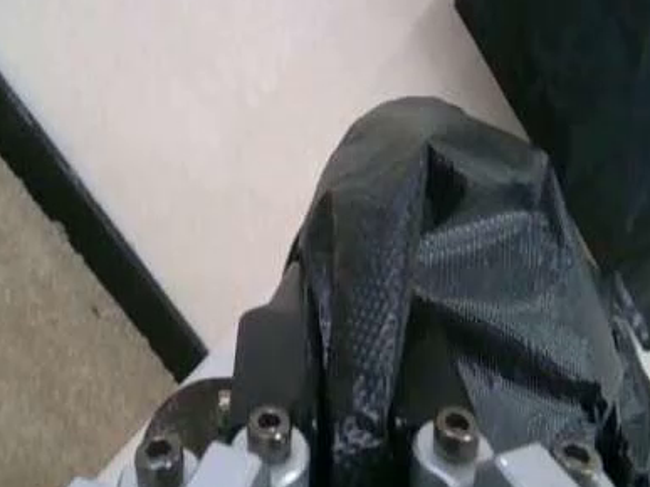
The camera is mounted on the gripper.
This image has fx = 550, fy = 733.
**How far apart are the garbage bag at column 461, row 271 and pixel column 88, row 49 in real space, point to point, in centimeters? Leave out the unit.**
47.6

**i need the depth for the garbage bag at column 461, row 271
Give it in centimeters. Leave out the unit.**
13.0

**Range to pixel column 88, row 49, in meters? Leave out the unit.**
0.506

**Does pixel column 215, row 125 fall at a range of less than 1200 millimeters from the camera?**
yes

